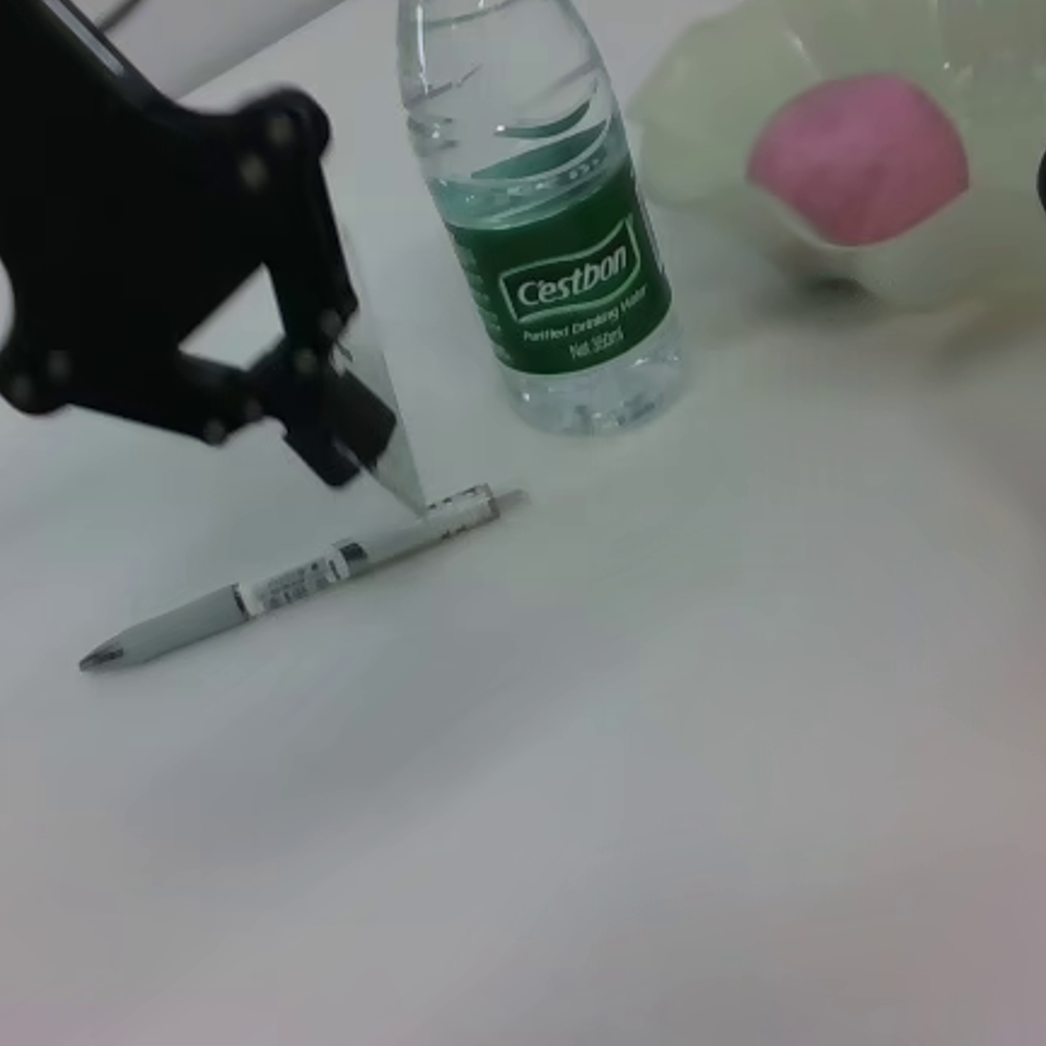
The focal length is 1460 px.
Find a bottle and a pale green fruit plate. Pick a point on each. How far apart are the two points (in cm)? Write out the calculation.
Bottle: at (542, 204), depth ~ 41.3 cm
Pale green fruit plate: at (1013, 32), depth ~ 53.7 cm
Difference across the image ~ 19.7 cm
Depth difference = 53.7 - 41.3 = 12.4 cm
Straight-line distance = sqrt(difference across the image**2 + depth difference**2) = sqrt(19.7**2 + 12.4**2) = 23.3 cm
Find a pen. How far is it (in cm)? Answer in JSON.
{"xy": [300, 583], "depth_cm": 45.3}
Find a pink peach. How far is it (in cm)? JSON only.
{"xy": [861, 155], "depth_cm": 44.2}
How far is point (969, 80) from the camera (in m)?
0.539
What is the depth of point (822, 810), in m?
0.333
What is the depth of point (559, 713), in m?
0.383
